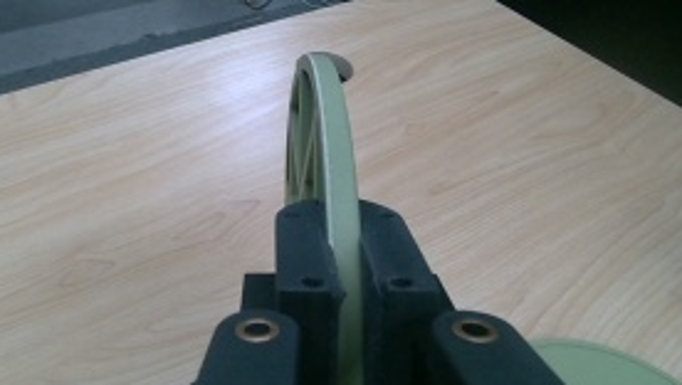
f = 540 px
- depth from camera for point [399, 97]
Give it in centimetres. Roughly is fine. Return JSON.
- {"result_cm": 45}
- does point [218, 25] sit closer to the lens than point [233, 173] does
Return JSON.
- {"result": false}
- 84 centimetres — is point [240, 141] closer than that to the camera? Return JSON.
- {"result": true}
- Which one is more distant from the lens: point [468, 112] or point [263, 178]? Return JSON.
- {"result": "point [468, 112]"}
- Quick check: how far is point [240, 141] from point [263, 178] in centimetres? Roughly is fine. Return JSON.
- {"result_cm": 4}
